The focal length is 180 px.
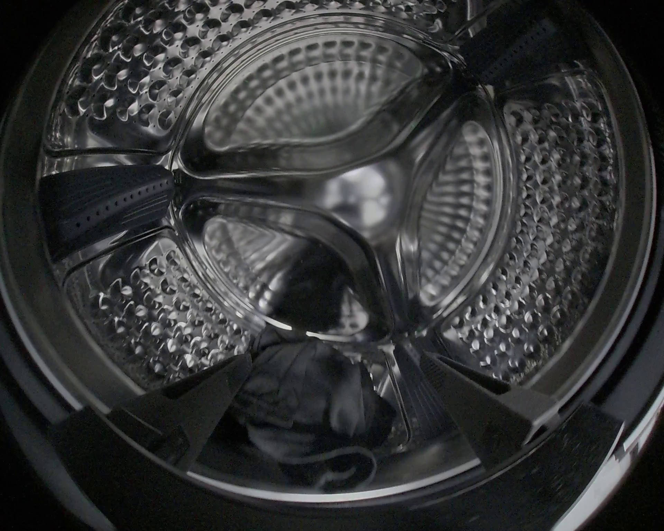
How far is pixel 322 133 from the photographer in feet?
0.541

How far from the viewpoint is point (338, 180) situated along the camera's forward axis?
174 millimetres

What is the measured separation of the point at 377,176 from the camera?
0.172 metres

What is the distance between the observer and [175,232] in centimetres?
19.9

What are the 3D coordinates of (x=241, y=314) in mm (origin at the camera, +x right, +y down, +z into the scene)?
(-144, 79, 265)

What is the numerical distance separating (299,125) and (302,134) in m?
0.014

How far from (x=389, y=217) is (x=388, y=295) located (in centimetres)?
11.6

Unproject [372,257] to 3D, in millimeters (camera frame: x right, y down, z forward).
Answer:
(51, -10, 216)

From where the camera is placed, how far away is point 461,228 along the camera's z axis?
0.803ft

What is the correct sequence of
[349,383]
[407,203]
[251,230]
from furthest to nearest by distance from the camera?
[251,230], [407,203], [349,383]

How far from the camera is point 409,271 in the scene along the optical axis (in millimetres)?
236

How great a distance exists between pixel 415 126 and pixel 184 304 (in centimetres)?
34.8

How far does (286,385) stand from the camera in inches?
5.28

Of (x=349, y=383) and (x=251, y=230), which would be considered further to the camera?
(x=251, y=230)

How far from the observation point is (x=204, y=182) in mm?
187

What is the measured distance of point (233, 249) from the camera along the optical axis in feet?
0.766

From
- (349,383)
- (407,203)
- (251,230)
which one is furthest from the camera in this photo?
(251,230)

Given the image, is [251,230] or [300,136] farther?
[251,230]

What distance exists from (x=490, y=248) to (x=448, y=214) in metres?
0.112

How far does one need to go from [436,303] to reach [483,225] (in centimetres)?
15.8

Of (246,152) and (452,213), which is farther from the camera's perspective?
(452,213)

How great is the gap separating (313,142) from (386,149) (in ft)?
0.253

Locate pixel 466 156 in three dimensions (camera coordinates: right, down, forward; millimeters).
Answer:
(193, -156, 195)
